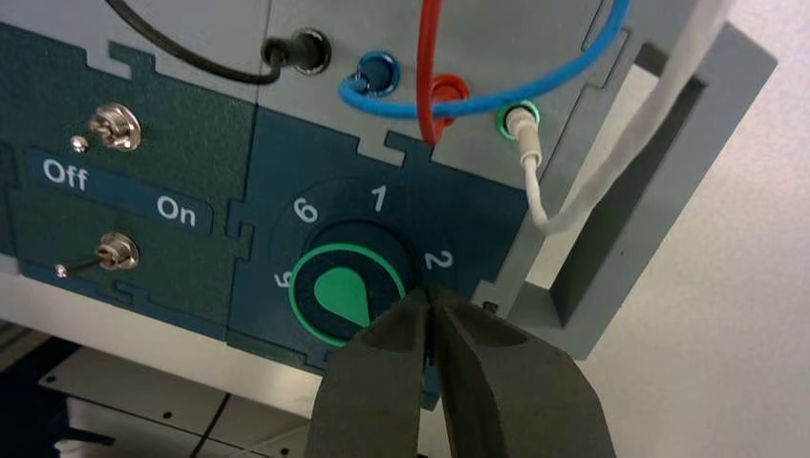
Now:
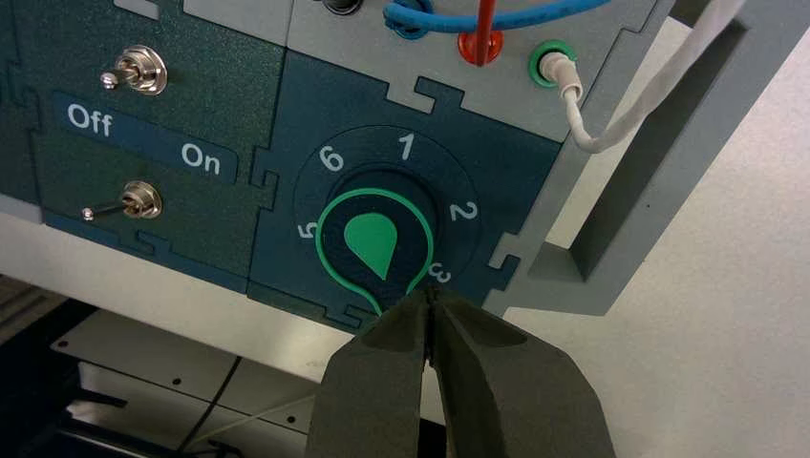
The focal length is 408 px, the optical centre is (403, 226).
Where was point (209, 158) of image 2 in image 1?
[185, 211]
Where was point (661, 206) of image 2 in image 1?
[635, 253]
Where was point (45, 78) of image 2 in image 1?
[20, 135]
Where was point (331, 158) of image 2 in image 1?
[306, 210]
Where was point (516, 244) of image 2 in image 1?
[493, 292]
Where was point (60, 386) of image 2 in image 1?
[46, 424]
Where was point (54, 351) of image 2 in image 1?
[42, 387]
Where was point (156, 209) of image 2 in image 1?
[132, 260]
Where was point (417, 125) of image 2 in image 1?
[389, 177]
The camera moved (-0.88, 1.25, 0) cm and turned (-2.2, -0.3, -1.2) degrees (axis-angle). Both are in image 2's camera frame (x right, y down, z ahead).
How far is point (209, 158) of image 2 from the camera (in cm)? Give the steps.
In image 1: (185, 211)
Lens distortion: small
Without the rotation = (185, 211) rotated by (2.2, 0.3, 1.2) degrees = (188, 191)
Parallax in y = 191 - 158 = 33 px
Pixels from centre = 191 - 226 = -35 px
Depth = (focal length * move down - pixels from centre * move ahead) / parallax = (408 * 1.25 - (-35) * 0) / 33 = (510 - 0) / 33 = 510 / 33 = 15.5 cm
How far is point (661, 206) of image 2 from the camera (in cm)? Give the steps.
In image 1: (635, 253)
Lens distortion: small
Without the rotation = (635, 253) rotated by (2.2, 0.3, 1.2) degrees = (637, 242)
Parallax in y = 242 - 206 = 36 px
Pixels from centre = 242 - 226 = 16 px
Depth = (focal length * move down - pixels from centre * move ahead) / parallax = (408 * 1.25 - 16 * 0) / 36 = (510 - 0) / 36 = 510 / 36 = 14.2 cm
